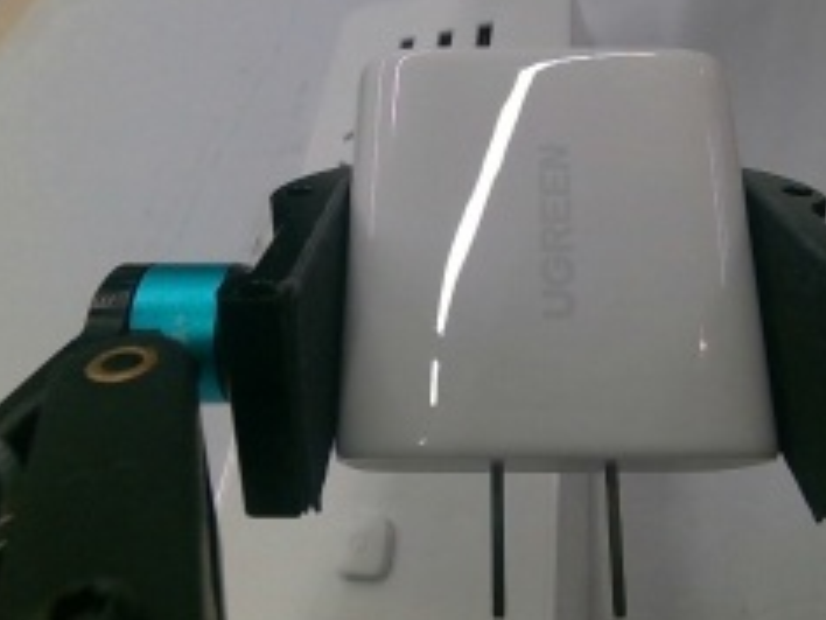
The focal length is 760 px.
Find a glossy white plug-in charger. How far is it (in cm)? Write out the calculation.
Location: (551, 327)
Edge pixels: (558, 54), (558, 467)
Apparent span = 467 − 54 = 413 px
True span ≈ 5.1 cm
Distance from the camera = focal length × true span / apparent span = 760 × 5.1 / 413 = 9.4 cm
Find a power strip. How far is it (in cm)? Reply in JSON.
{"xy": [404, 523], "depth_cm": 16.7}
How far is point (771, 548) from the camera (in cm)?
16.7
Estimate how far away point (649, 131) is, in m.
0.095
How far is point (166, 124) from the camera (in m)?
0.340
